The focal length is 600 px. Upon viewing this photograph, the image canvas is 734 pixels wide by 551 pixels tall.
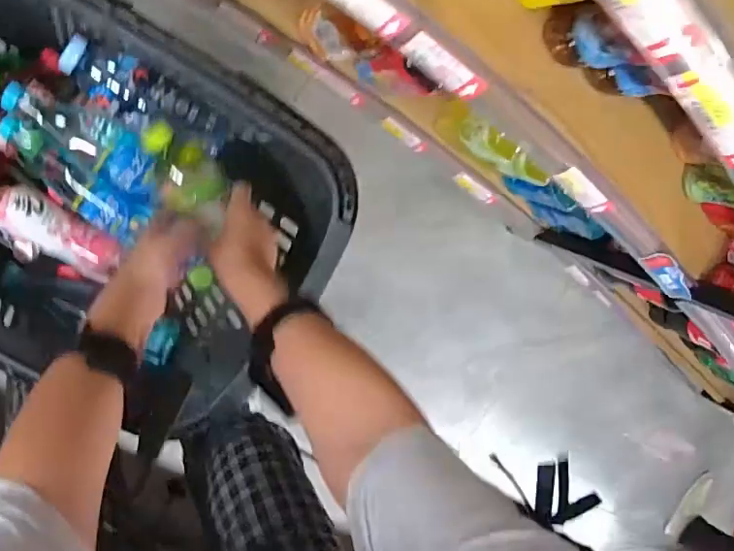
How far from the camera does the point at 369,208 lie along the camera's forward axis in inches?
43.10

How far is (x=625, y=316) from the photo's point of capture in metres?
1.301

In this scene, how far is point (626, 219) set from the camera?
2.374ft

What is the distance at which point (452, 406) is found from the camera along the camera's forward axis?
1.355 metres

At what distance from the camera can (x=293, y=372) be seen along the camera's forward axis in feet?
1.423

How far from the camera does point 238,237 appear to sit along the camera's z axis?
549 millimetres

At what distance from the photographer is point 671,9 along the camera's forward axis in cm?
28.1

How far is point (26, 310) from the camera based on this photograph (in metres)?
0.623

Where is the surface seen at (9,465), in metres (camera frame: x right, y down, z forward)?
(-0.187, 0.114, 0.276)

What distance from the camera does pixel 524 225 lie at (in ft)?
3.775
